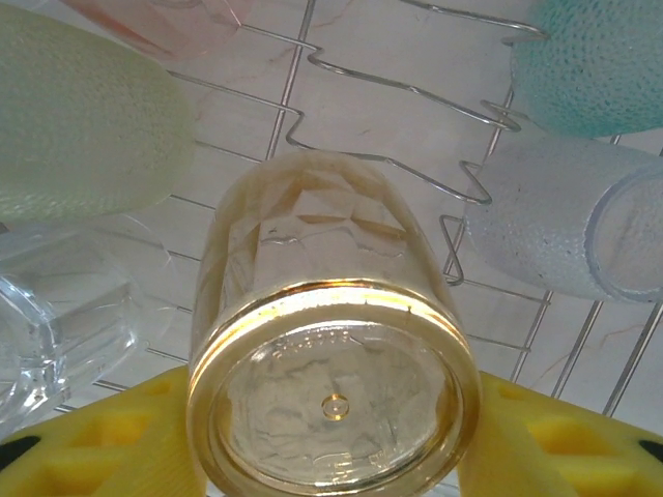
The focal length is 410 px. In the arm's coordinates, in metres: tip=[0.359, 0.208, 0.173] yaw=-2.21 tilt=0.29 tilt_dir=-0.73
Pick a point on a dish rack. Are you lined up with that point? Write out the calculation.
Dish rack: pixel (311, 62)
Going straight down, the gripper lands at: (335, 393)
Gap right in the picture ≈ -0.009 m
Gap up in the picture ≈ 0.111 m
Picture right, in the arm's axes = (cos(yaw), sin(yaw)) = (cos(-2.21), sin(-2.21)) = (-0.597, -0.803)
Picture up, in the arm's axes = (-sin(yaw), cos(yaw)) = (0.803, -0.597)
Move = gap right × picture right + gap up × picture up = -0.009 × (-0.597, -0.803) + 0.111 × (0.803, -0.597) = (0.095, -0.059) m
New position = tip + move = (0.359, 0.208) + (0.095, -0.059) = (0.454, 0.149) m
Length of the move = √(0.095² + (-0.059)²) = 0.112 m
Lined up (within 0.02 m)? 0.112 ≥ 0.02, so no
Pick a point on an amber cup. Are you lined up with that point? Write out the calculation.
Amber cup: pixel (332, 342)
Going straight down, the gripper lands at: (335, 393)
Gap right in the picture ≈ -0.002 m
Gap up in the picture ≈ 0.022 m
Picture right, in the arm's axes = (cos(yaw), sin(yaw)) = (cos(-2.21), sin(-2.21)) = (-0.597, -0.803)
Picture up, in the arm's axes = (-sin(yaw), cos(yaw)) = (0.803, -0.597)
Move = gap right × picture right + gap up × picture up = -0.002 × (-0.597, -0.803) + 0.022 × (0.803, -0.597) = (0.019, -0.012) m
New position = tip + move = (0.359, 0.208) + (0.019, -0.012) = (0.378, 0.196) m
Length of the move = √(0.019² + (-0.012)²) = 0.022 m
Lined up (within 0.02 m)? 0.022 ≥ 0.02, so no
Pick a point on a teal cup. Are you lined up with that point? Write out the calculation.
Teal cup: pixel (591, 62)
Going straight down, the gripper lands at: (335, 393)
Gap right in the picture ≈ 0.096 m
Gap up in the picture ≈ 0.092 m
Picture right, in the arm's axes = (cos(yaw), sin(yaw)) = (cos(-2.21), sin(-2.21)) = (-0.597, -0.803)
Picture up, in the arm's axes = (-sin(yaw), cos(yaw)) = (0.803, -0.597)
Move = gap right × picture right + gap up × picture up = 0.096 × (-0.597, -0.803) + 0.092 × (0.803, -0.597) = (0.017, -0.132) m
New position = tip + move = (0.359, 0.208) + (0.017, -0.132) = (0.376, 0.076) m
Length of the move = √(0.017² + (-0.132)²) = 0.133 m
Lined up (within 0.02 m)? 0.133 ≥ 0.02, so no
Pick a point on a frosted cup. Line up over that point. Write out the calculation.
Frosted cup: pixel (580, 223)
Going straight down, the gripper lands at: (335, 393)
Gap right in the picture ≈ 0.089 m
Gap up in the picture ≈ 0.033 m
Picture right, in the arm's axes = (cos(yaw), sin(yaw)) = (cos(-2.21), sin(-2.21)) = (-0.597, -0.803)
Picture up, in the arm's axes = (-sin(yaw), cos(yaw)) = (0.803, -0.597)
Move = gap right × picture right + gap up × picture up = 0.089 × (-0.597, -0.803) + 0.033 × (0.803, -0.597) = (-0.027, -0.091) m
New position = tip + move = (0.359, 0.208) + (-0.027, -0.091) = (0.332, 0.117) m
Length of the move = √((-0.027)² + (-0.091)²) = 0.095 m
Lined up before the move (within 0.02 m)? 0.095 ≥ 0.02, so no
